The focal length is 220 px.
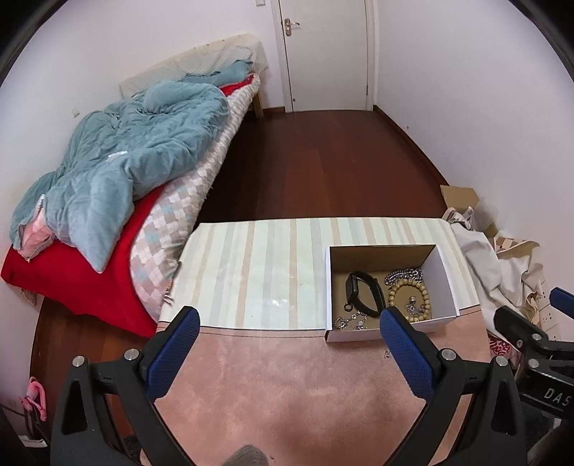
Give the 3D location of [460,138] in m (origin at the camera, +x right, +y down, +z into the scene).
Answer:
(0.918, -0.560, 0.808)

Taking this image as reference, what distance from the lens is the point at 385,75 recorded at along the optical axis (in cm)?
143.6

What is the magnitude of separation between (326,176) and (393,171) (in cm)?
45.9

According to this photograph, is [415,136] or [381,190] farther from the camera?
[415,136]

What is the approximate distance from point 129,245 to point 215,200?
2.825 ft

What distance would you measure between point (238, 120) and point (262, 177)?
0.401 m

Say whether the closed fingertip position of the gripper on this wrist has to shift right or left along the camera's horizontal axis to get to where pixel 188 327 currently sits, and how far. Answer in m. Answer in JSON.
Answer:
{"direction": "left", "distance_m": 0.049}

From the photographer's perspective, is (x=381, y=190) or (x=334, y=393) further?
(x=381, y=190)

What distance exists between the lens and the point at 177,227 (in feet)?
1.577

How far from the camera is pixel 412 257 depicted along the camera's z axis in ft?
1.024

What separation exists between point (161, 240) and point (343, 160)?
124.7 cm

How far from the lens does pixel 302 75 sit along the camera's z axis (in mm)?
1692

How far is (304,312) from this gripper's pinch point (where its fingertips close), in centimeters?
20.6

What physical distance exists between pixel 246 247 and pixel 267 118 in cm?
201.8

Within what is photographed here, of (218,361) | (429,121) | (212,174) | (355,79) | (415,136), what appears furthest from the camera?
(355,79)

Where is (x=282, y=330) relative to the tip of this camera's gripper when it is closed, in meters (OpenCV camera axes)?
(-0.008, 0.094, 0.178)

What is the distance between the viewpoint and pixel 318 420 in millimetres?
220

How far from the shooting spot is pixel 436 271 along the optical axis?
0.282m

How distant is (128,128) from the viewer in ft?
2.732

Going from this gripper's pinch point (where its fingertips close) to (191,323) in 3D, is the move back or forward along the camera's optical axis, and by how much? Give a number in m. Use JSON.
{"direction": "back", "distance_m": 0.033}

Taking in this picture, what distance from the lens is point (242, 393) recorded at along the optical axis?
25.2 cm

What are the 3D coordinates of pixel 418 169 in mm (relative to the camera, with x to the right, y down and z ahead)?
(899, -512, 1266)

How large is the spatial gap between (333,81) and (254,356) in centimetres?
235.0

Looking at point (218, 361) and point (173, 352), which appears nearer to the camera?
point (173, 352)

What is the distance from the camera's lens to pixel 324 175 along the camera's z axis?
4.120ft

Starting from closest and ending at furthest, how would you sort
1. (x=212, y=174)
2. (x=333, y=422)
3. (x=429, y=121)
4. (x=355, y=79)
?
(x=333, y=422), (x=212, y=174), (x=429, y=121), (x=355, y=79)

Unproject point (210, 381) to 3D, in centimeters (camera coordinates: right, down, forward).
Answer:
(-11.5, 20.3, 26.3)
